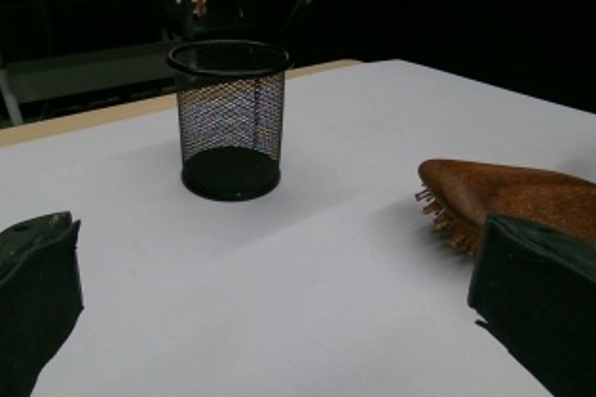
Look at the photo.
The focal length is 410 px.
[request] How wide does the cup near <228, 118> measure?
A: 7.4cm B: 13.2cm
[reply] A: 7.4cm
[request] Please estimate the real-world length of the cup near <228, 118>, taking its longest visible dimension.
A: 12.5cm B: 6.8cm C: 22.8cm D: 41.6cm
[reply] A: 12.5cm
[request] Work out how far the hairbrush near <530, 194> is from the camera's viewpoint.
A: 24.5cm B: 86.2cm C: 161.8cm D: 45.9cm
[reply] A: 24.5cm
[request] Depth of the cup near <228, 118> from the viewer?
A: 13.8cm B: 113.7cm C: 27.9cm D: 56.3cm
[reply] C: 27.9cm
